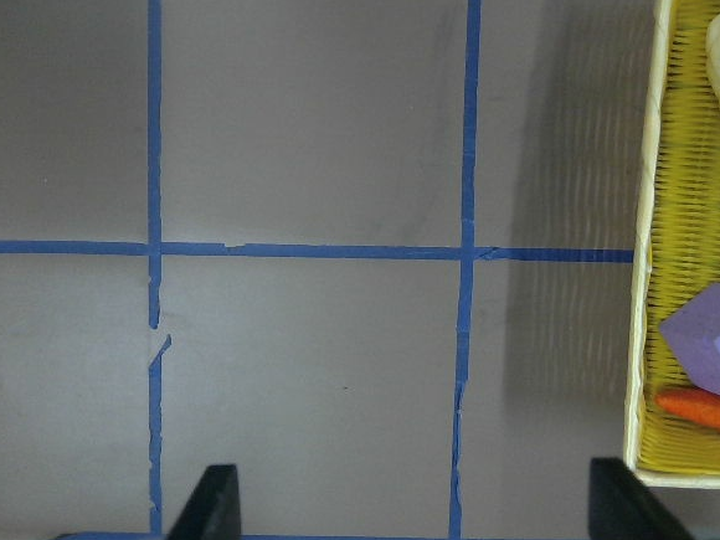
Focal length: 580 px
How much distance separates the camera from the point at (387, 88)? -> 43.2cm.
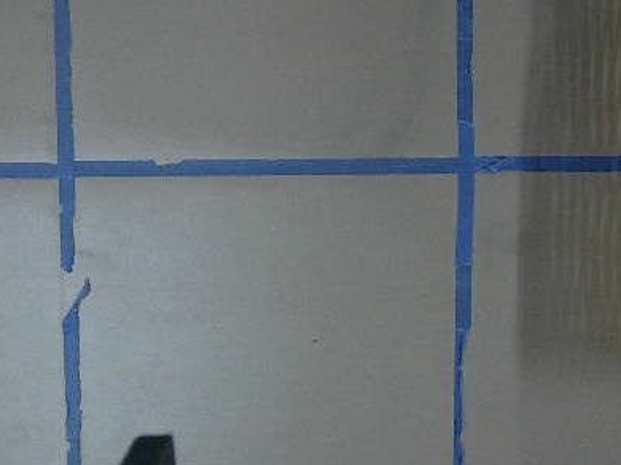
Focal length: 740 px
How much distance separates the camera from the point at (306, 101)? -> 43.8cm.
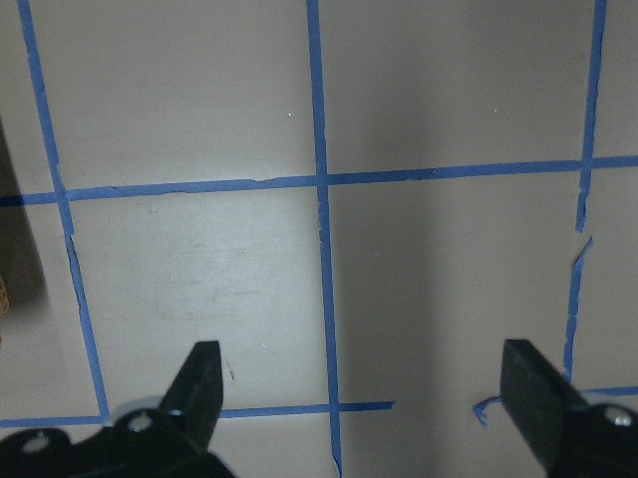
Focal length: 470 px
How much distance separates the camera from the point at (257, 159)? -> 41.4cm.
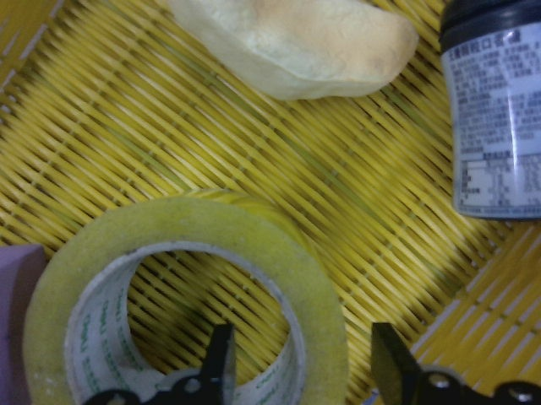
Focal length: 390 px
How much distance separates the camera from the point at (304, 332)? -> 12.7cm.
